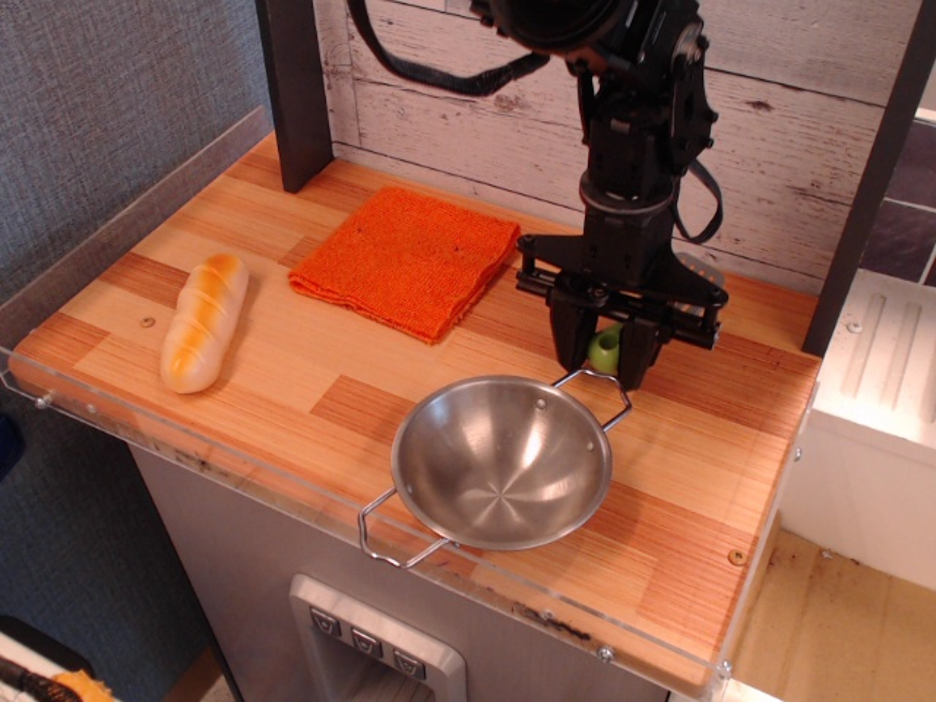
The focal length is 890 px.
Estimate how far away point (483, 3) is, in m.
0.295
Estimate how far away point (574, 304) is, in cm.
42.3
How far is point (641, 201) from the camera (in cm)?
36.9
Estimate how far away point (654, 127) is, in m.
0.350
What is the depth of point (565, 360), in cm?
45.3
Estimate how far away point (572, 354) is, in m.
0.447
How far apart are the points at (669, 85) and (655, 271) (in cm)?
10.0
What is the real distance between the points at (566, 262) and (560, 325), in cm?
3.5
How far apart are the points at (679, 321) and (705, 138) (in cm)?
8.4
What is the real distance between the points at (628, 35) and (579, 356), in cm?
19.2
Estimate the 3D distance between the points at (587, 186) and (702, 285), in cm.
7.1
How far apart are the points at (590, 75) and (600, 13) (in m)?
0.095
